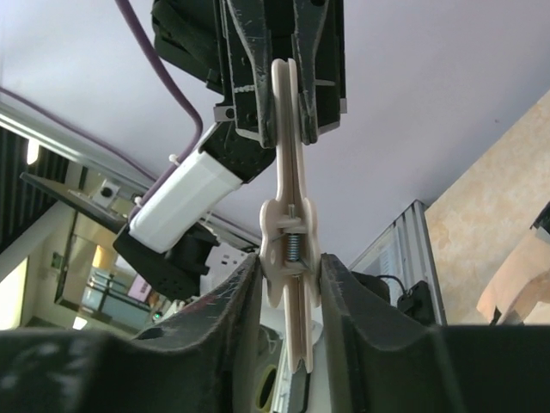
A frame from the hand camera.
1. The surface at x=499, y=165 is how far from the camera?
56.2 cm
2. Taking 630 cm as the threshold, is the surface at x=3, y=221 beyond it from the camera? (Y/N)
N
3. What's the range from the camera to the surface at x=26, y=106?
80.3 cm
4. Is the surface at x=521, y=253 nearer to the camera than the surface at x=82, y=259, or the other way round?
the surface at x=521, y=253
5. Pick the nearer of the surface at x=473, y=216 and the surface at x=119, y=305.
the surface at x=473, y=216
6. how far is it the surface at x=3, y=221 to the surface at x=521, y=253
430.6 cm
